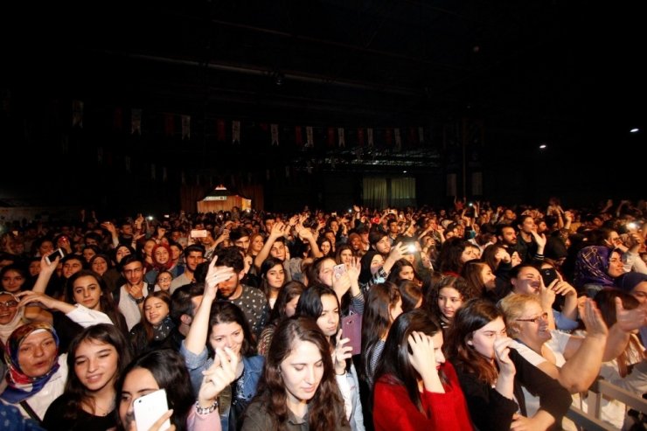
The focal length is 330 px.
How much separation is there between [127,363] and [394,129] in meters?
11.1

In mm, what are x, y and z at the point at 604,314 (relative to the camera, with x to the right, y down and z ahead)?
(2143, 753, 2479)

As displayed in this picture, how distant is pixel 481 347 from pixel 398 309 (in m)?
0.73

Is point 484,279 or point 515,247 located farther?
point 515,247

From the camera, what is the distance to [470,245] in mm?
4465

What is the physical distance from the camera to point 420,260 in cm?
496

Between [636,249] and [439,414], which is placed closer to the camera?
[439,414]

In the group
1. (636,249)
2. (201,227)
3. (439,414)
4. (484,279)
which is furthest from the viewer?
(201,227)

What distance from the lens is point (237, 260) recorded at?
325 centimetres

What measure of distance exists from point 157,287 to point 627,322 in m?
4.58

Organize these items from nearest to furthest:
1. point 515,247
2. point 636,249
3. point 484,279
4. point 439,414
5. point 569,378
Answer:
point 439,414 → point 569,378 → point 484,279 → point 636,249 → point 515,247

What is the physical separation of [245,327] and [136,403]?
1.12 m

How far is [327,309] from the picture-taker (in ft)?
7.79

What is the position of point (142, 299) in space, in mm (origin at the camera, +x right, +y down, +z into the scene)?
(-2045, 946, 3664)

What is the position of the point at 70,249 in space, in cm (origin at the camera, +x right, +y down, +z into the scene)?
(-503, 68, 645)

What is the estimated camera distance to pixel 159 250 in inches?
186

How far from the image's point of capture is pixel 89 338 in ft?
6.17

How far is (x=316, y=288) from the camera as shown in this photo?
2.48m

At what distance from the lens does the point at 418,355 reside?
1.62 m

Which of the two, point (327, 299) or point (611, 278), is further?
point (611, 278)

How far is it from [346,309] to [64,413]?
234 centimetres

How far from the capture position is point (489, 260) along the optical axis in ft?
14.2

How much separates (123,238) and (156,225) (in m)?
4.85
